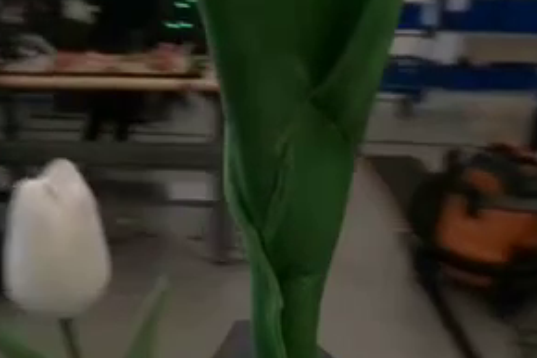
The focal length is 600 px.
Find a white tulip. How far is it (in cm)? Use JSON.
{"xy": [54, 242], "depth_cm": 18.1}
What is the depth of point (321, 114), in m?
0.067
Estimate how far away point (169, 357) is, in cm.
216.1
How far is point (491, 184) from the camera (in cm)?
247.1
